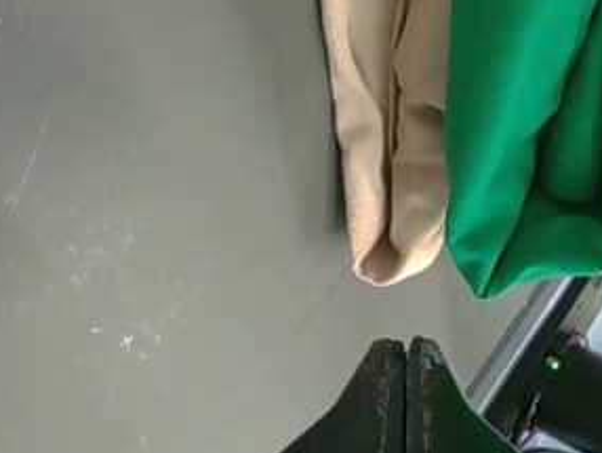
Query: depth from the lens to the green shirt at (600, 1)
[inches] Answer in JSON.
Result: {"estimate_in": 8.6}
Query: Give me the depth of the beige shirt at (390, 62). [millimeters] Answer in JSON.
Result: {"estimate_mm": 236}
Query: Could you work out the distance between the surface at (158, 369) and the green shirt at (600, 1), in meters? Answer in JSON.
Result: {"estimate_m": 0.154}
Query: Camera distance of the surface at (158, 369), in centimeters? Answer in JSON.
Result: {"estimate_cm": 21.7}
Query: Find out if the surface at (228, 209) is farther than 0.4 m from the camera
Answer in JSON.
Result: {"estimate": false}
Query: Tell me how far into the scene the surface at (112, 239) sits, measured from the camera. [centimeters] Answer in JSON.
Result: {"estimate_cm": 18.6}
